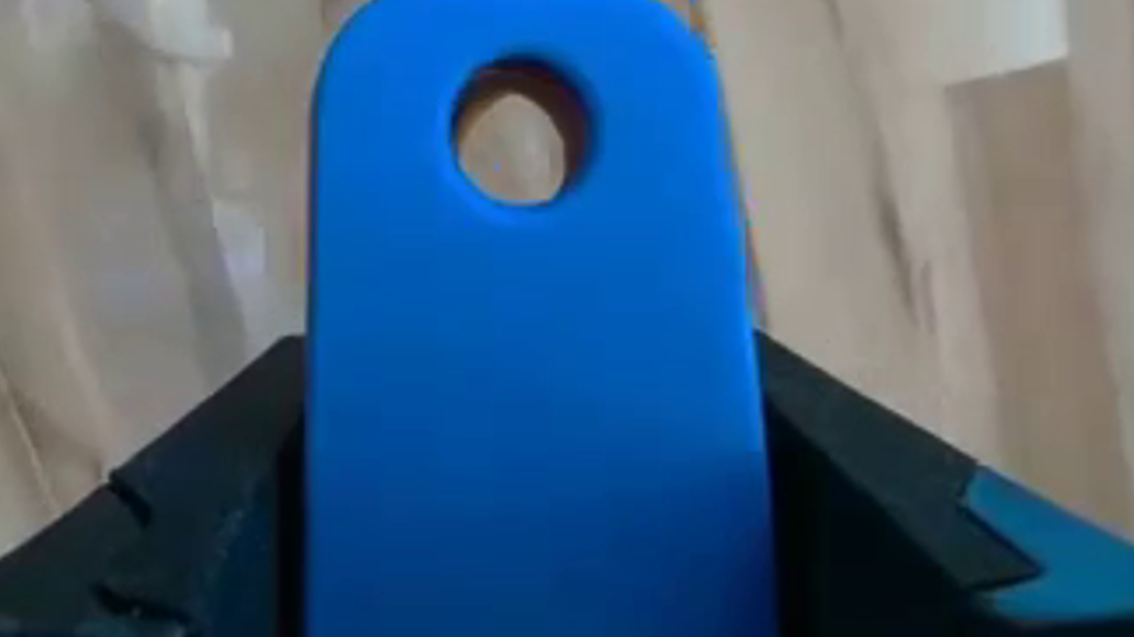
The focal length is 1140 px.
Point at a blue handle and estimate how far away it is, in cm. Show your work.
Pixel: (540, 617)
Edges: (309, 397), (757, 397)
Span in the image = 757 − 309 = 448 px
Real span ≈ 3.1 cm
Depth = focal length × real span / span in the image = 1140 × 3.1 / 448 = 7.9 cm
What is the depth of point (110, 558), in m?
0.063
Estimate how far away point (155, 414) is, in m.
0.298
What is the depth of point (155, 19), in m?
0.285
